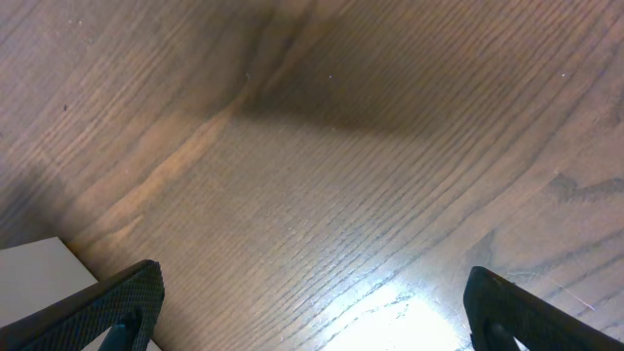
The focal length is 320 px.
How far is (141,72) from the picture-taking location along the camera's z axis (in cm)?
24.9

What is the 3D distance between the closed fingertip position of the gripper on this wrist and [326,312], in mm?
153

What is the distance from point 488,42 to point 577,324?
0.20 m

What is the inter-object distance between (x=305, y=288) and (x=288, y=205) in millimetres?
63

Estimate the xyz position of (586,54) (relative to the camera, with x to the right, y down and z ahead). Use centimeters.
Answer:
(17.9, -7.7, 20.2)

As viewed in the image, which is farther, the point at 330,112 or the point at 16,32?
the point at 16,32

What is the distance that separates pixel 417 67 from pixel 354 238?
127 millimetres

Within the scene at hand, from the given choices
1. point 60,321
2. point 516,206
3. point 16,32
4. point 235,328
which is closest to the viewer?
point 60,321

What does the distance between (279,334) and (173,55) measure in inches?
9.05

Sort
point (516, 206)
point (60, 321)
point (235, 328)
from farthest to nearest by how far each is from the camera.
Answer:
1. point (235, 328)
2. point (516, 206)
3. point (60, 321)

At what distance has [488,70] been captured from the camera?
0.21 m

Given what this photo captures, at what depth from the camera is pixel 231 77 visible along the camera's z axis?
238mm

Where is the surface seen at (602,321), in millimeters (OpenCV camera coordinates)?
(190, 96, 204)

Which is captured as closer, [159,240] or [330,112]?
[330,112]

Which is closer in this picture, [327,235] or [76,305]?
[76,305]

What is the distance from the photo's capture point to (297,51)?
0.23 m

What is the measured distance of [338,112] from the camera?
0.745 ft

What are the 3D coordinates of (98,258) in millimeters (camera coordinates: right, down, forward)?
(-174, 70, 259)

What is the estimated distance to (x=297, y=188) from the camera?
0.23 metres

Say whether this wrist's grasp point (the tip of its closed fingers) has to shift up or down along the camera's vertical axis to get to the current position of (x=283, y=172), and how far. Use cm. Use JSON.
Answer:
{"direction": "up", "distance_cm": 3.6}

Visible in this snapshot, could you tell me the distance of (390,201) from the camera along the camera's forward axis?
22.3 centimetres

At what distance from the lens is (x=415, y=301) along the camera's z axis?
0.728ft

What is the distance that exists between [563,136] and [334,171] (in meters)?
0.15

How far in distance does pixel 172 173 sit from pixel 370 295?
177 mm

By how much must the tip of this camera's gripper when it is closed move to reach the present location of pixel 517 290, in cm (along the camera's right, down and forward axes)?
(5.0, -0.7, -2.0)

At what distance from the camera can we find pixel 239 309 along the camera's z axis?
242 millimetres

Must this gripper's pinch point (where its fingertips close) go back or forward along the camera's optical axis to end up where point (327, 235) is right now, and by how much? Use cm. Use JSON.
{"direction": "forward", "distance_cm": 13.6}
